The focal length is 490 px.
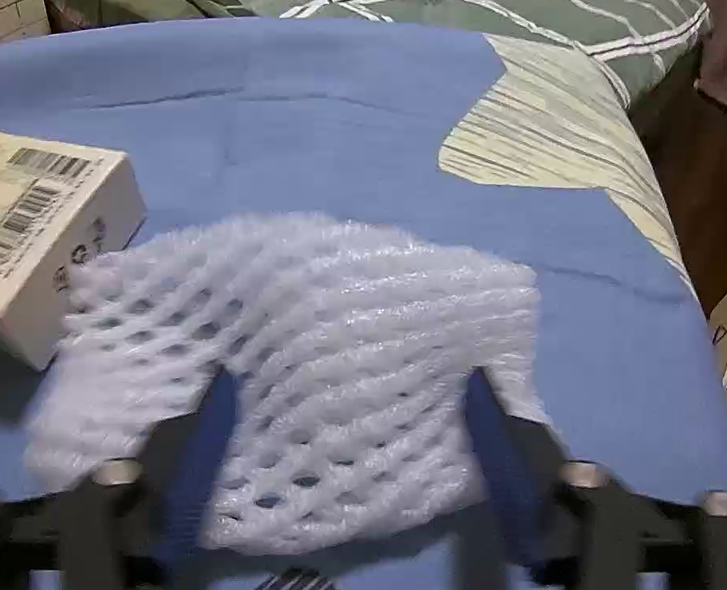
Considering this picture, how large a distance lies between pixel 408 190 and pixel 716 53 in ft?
9.018

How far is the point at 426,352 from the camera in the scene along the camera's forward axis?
0.386 feet

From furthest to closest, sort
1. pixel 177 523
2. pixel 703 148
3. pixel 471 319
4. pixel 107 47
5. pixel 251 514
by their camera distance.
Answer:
pixel 703 148 → pixel 107 47 → pixel 471 319 → pixel 251 514 → pixel 177 523

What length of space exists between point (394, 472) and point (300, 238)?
6.4cm

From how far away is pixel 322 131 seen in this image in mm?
197

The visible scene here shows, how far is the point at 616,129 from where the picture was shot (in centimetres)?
21.8

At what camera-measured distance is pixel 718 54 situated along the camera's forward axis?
1.832 m

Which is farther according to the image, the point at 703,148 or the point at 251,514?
the point at 703,148

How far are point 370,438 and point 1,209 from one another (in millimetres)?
135

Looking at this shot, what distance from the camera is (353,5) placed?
744mm

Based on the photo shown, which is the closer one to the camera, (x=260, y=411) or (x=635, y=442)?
(x=260, y=411)

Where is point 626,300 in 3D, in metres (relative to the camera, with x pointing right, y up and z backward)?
(0.096, -0.004, -0.162)

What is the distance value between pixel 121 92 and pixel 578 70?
0.244 meters

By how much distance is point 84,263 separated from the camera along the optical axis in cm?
13.7

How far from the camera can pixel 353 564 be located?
0.354ft

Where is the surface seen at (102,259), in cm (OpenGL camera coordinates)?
(-8.0, 1.0, -13.6)

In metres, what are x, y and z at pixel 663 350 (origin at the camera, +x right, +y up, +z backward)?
(0.107, -0.021, -0.152)

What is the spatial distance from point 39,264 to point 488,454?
12.7 cm

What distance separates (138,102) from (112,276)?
0.121m

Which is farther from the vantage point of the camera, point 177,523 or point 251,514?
point 251,514

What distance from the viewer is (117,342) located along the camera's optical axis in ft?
0.399

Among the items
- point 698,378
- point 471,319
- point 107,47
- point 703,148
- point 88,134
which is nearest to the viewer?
point 471,319

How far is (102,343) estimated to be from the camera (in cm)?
12.3
